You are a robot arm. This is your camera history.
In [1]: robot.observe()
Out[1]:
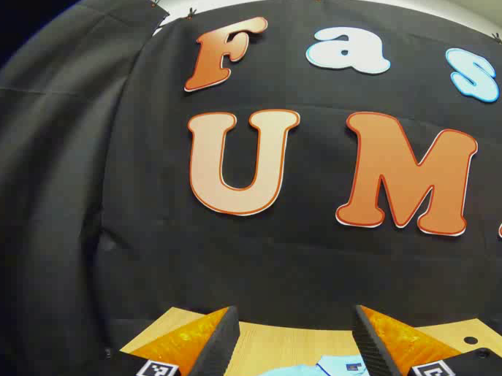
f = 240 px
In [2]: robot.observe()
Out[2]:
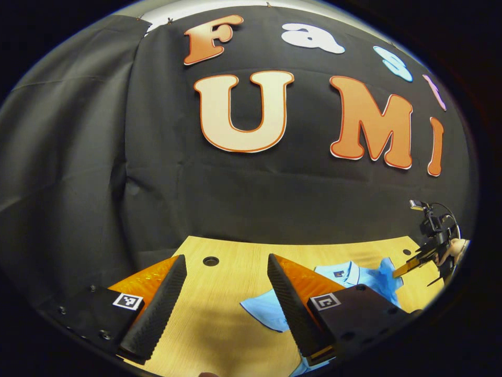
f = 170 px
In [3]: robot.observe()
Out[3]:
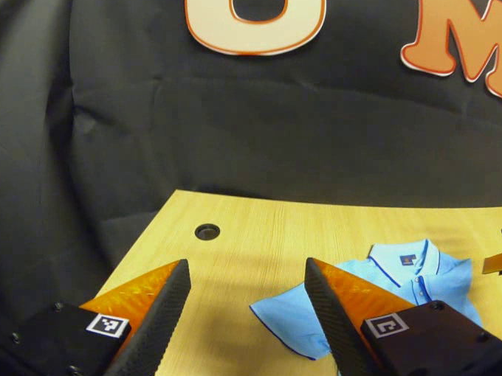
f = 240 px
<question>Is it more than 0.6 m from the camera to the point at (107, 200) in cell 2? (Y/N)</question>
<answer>N</answer>
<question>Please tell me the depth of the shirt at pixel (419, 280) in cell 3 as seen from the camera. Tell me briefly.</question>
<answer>Depth: 0.328 m.</answer>
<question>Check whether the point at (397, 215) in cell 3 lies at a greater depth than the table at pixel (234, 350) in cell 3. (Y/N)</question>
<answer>Y</answer>
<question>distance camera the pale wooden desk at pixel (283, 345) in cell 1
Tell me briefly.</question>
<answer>Maybe 0.482 m.</answer>
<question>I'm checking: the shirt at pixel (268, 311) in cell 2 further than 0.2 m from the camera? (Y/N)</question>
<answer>Y</answer>
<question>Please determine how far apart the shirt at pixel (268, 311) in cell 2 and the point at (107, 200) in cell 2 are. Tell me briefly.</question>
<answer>About 0.589 m apart.</answer>
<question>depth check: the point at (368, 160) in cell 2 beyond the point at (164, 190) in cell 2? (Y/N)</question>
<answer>N</answer>
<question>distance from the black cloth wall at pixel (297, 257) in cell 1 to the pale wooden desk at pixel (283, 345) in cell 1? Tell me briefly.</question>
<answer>Close to 0.284 m.</answer>
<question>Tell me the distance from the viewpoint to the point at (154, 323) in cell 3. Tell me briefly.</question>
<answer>Somewhere near 0.082 m.</answer>
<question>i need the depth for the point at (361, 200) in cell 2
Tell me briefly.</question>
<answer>Estimated at 0.491 m.</answer>
